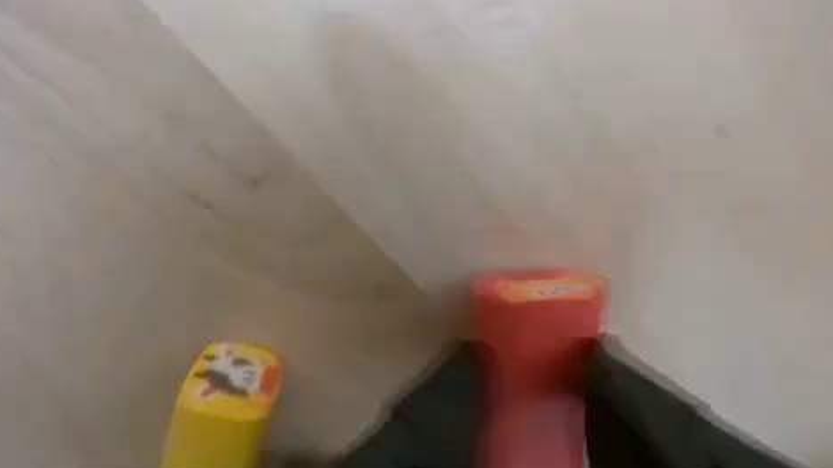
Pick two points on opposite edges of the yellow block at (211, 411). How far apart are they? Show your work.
Actual size ≈ 1.6 cm
Endpoints: (176, 403), (269, 426)
Apparent size = √((269 - 176)² + (426 - 403)²) = 96 px
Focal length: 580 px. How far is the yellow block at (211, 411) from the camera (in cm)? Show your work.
Distance from the camera = focal length · actual size / apparent size = 580 · 1.6 / 96 = 9.7 cm
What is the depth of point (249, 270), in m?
0.108
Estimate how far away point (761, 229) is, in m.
0.121
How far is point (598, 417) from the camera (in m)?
0.081
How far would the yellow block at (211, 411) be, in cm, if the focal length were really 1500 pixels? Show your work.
Distance from the camera = focal length · actual size / apparent size = 1500 · 1.6 / 96 = 25.0 cm
